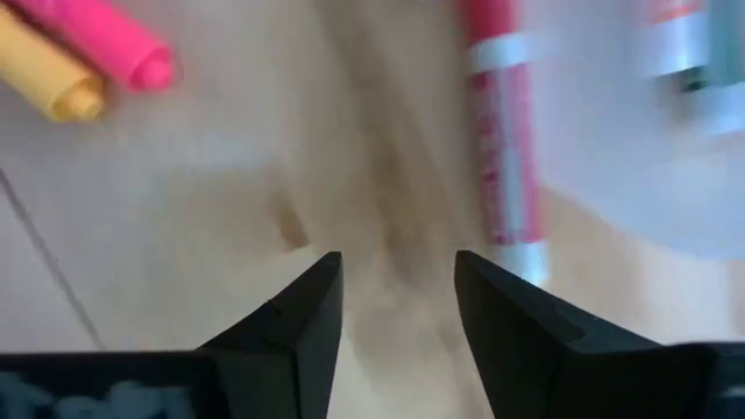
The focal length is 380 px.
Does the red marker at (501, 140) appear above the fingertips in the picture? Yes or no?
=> yes
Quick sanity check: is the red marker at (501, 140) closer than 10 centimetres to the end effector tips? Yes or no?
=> yes
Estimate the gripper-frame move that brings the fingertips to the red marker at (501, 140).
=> 3.8 centimetres right; 3.0 centimetres up; 4.3 centimetres forward
